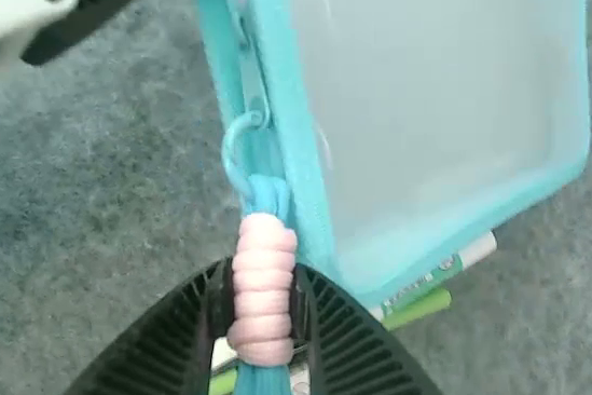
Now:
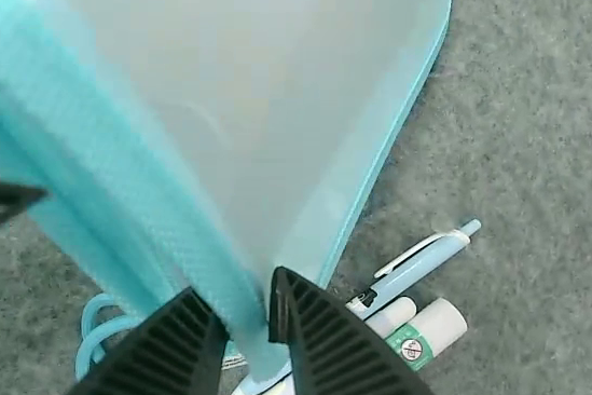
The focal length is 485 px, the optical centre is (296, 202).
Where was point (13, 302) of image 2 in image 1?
[84, 188]
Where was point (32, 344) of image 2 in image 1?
[99, 227]
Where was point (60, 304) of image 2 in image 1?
[126, 194]
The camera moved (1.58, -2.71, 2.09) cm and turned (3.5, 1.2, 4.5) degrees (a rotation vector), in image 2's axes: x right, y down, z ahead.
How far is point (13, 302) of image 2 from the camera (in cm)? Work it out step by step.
Match in image 1: (84, 188)
Lens distortion: small
With the camera's turn undone = (84, 188) rotated by (-3.5, -1.2, -4.5) degrees = (72, 235)
Disparity in y = 235 − 302 = -67 px
Pixels from centre = 235 − 202 = 33 px
Depth = (focal length × move down − pixels from centre × move ahead) ÷ disparity = (485 × (-2.71) − 33 × 2.09) ÷ (-67) = (-1314.35 − 68.97) ÷ (-67) = -1383.32 ÷ (-67) = 20.6 cm
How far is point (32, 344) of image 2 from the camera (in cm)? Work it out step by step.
Match in image 1: (99, 227)
Lens distortion: small
With the camera's turn undone = (99, 227) rotated by (-3.5, -1.2, -4.5) degrees = (90, 273)
Disparity in y = 273 − 344 = -71 px
Pixels from centre = 273 − 202 = 71 px
Depth = (focal length × move down − pixels from centre × move ahead) ÷ disparity = (485 × (-2.71) − 71 × 2.09) ÷ (-71) = (-1314.35 − 148.39) ÷ (-71) = -1462.74 ÷ (-71) = 20.6 cm
